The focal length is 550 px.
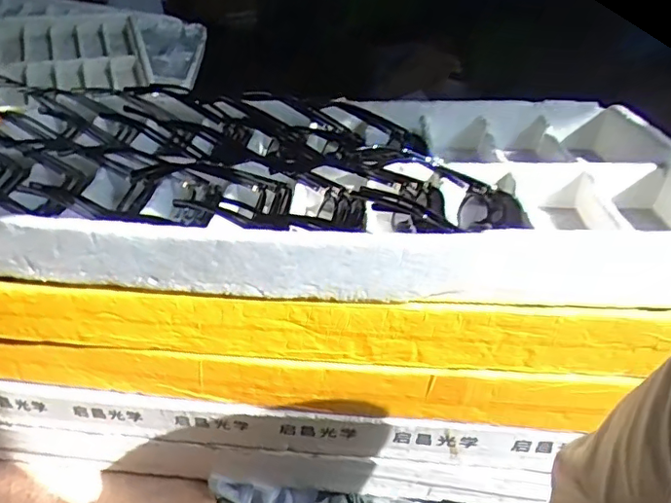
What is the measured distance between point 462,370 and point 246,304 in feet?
0.722

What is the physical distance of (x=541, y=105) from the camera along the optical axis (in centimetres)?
80.8

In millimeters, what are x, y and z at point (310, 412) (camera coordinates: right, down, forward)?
(-29, 176, 604)

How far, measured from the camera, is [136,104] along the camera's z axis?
0.781 meters

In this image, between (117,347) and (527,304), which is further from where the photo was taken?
(117,347)

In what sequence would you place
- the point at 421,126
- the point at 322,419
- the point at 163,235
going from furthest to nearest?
the point at 421,126 → the point at 322,419 → the point at 163,235

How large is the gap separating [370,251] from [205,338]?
0.653ft

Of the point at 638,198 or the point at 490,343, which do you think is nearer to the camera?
the point at 490,343

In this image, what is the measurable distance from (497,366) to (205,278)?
29.1cm

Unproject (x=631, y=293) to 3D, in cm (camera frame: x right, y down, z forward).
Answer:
(25.4, 3.7, 50.5)

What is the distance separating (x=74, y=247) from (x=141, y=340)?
0.410ft

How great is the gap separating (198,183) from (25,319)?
23.8 cm

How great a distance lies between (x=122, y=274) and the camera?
507 millimetres

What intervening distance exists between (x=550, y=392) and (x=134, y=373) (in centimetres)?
43.2

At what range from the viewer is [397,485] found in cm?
67.8

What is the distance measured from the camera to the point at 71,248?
0.493 m

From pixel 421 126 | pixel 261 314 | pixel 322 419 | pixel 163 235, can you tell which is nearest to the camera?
pixel 163 235

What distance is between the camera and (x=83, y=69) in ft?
4.527

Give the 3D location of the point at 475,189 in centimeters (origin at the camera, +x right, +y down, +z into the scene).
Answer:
(15.4, -6.9, 63.4)

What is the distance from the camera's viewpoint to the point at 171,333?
552 mm

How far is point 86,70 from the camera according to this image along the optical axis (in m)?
1.383

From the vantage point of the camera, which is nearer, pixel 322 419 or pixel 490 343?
pixel 490 343

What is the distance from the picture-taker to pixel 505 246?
0.488m
